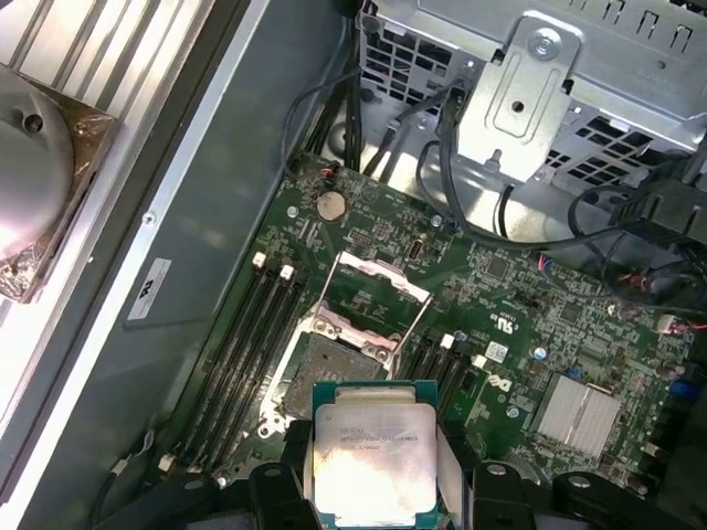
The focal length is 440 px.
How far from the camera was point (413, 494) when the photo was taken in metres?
0.151

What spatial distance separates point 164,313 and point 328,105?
0.642 feet

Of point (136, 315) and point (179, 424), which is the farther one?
point (179, 424)

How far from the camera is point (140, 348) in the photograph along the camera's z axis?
215mm

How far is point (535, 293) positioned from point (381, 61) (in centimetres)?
18.5

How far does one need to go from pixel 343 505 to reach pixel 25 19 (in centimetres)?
43.2

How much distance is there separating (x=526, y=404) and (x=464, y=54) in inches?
8.85

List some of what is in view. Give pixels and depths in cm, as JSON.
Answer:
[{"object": "cpu cover", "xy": [383, 273], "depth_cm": 30.4}]

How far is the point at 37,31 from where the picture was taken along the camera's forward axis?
34.9cm

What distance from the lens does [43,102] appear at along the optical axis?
1.042 feet

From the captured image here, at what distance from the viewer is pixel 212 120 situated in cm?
16.5

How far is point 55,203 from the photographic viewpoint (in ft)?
1.045

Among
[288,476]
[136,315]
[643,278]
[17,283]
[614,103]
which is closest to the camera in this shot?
[288,476]

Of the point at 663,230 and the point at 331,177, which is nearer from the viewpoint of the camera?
the point at 663,230

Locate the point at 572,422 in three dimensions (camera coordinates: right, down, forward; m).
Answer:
(0.147, 0.101, 0.287)

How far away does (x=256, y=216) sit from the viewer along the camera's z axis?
0.299m

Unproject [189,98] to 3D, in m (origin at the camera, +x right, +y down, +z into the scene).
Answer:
(-0.060, -0.063, 0.161)

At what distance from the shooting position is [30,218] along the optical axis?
1.015 ft
